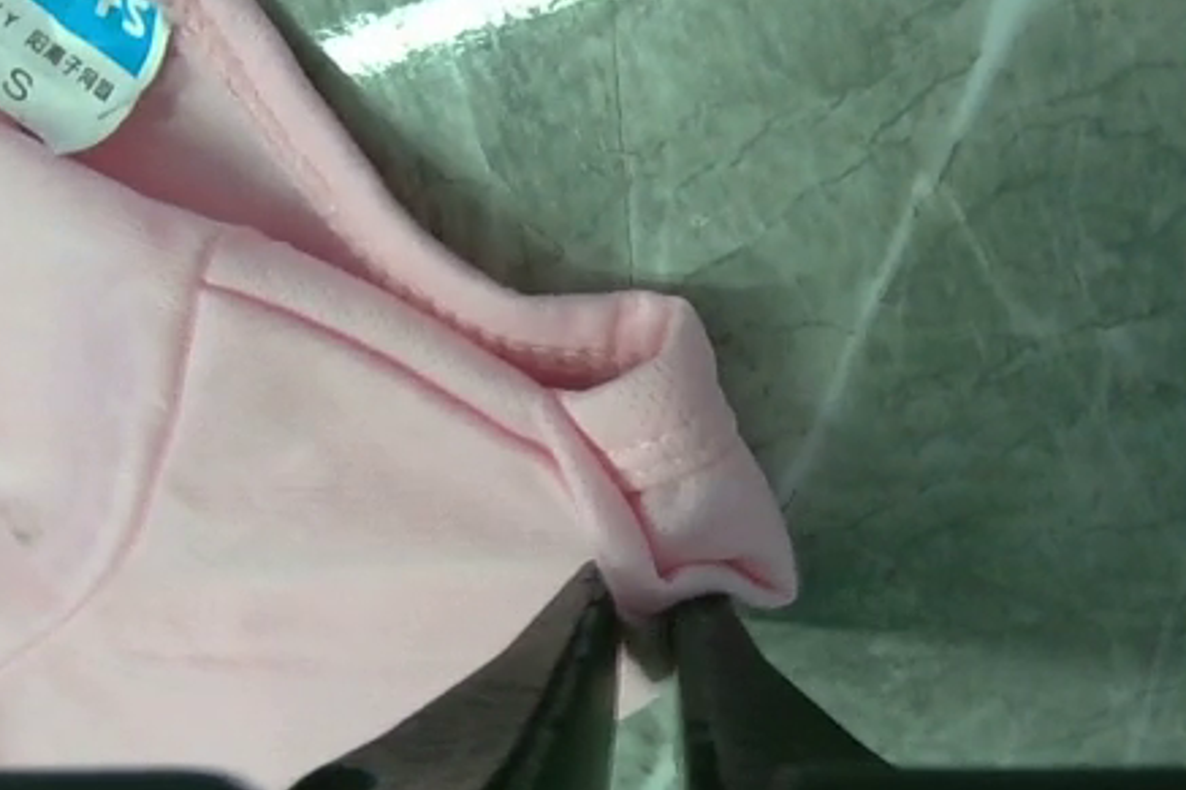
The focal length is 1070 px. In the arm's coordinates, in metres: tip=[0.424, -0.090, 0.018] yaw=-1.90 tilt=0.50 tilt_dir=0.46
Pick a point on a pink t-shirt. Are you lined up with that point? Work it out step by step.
Pink t-shirt: at (188, 471)
Spot straight below the gripper: (645, 586)
Error right in the image: about -0.076 m
Error up in the image: about 0.005 m
Image right, in the arm's axes = (cos(yaw), sin(yaw)) = (cos(-1.90), sin(-1.90)) = (-0.323, -0.946)
Image up, in the arm's axes = (-sin(yaw), cos(yaw)) = (0.946, -0.323)
Move = error right * image right + error up * image up = -0.076 * (-0.323, -0.946) + 0.005 * (0.946, -0.323) = (0.029, 0.070) m
New position = tip + move = (0.424, -0.090) + (0.029, 0.070) = (0.453, -0.020) m
Distance to move = sqrt(0.029^2 + 0.070^2) = 0.076 m
Lined up (within 0.02 m)? 0.076 >= 0.02, so no
